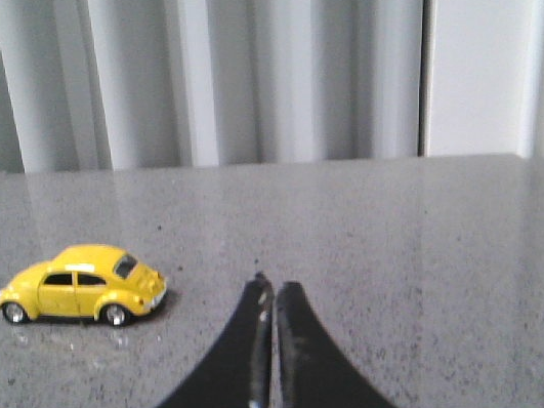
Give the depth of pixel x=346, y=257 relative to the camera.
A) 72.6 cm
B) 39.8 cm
B

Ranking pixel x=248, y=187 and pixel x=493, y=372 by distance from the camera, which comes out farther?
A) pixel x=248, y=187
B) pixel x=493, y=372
A

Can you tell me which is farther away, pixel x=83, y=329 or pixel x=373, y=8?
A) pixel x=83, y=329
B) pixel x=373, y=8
B

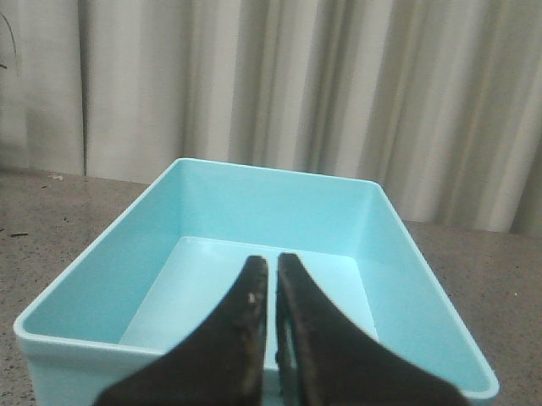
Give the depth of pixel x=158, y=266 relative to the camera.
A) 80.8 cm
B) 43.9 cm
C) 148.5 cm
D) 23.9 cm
B

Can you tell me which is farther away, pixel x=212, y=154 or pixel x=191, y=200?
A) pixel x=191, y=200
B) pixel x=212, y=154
B

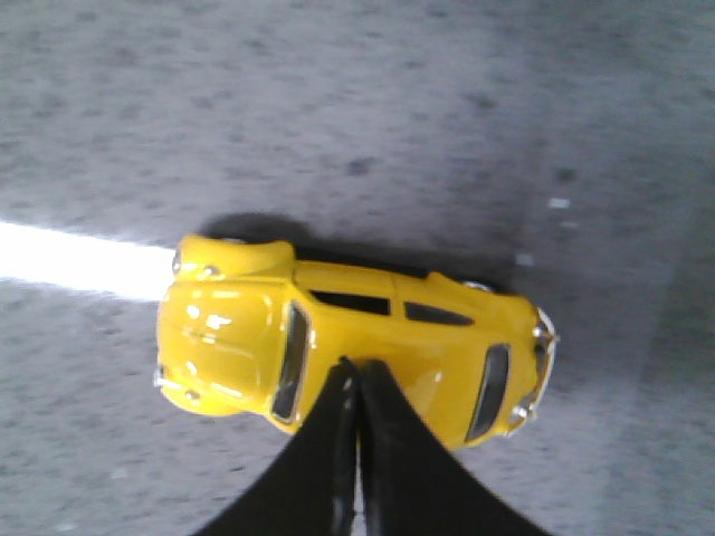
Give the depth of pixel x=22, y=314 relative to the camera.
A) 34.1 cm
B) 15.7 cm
B

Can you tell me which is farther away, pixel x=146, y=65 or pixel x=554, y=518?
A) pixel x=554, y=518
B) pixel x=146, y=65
A

